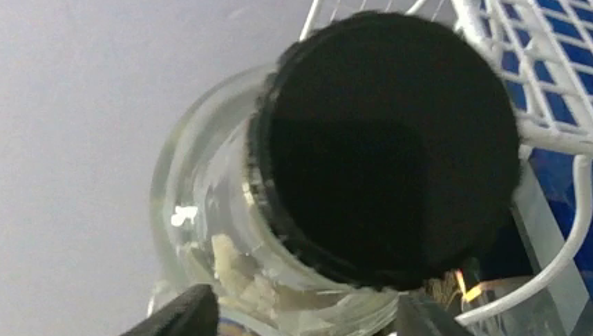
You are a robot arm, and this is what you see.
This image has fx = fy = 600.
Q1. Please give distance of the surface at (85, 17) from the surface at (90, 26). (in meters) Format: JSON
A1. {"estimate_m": 0.008}

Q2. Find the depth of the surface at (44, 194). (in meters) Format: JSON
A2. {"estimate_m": 0.544}

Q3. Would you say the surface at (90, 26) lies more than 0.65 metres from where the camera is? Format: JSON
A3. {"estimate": false}

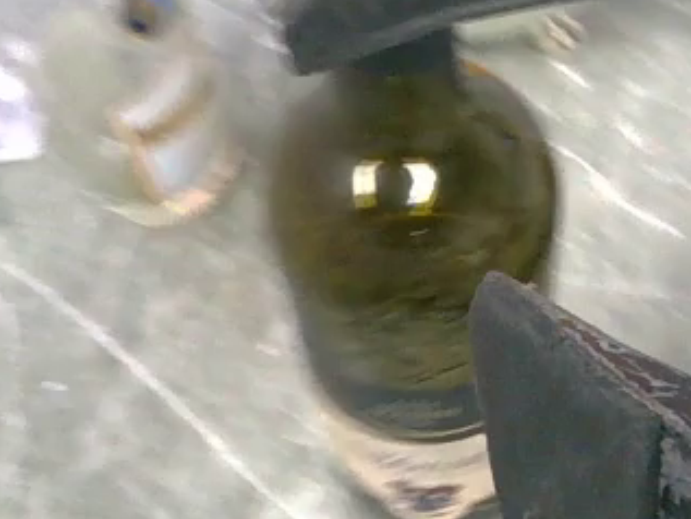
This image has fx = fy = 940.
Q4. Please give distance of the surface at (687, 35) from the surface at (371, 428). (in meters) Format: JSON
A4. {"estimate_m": 0.351}

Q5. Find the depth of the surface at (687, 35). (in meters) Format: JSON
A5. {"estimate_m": 0.528}

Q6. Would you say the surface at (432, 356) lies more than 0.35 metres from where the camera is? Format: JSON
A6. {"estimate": false}

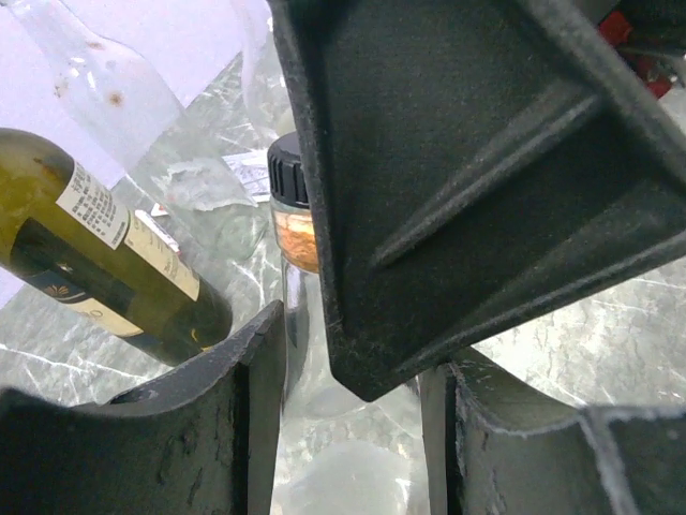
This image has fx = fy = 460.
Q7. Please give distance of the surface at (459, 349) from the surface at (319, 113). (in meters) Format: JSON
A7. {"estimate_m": 0.052}

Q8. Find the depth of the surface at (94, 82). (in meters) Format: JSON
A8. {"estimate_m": 0.308}

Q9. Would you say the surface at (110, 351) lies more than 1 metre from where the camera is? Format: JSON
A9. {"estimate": false}

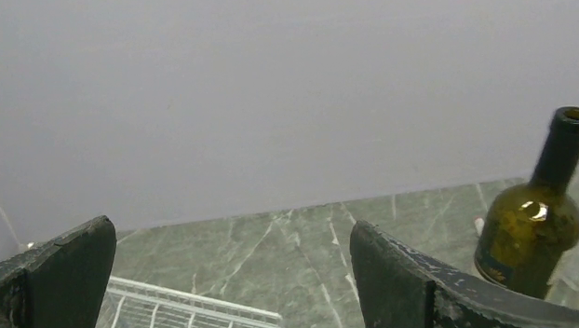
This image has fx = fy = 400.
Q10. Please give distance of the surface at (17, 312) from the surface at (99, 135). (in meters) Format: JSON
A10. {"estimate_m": 0.557}

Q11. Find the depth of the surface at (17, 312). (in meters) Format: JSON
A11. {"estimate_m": 0.078}

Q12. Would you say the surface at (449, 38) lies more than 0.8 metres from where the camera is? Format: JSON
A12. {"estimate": false}

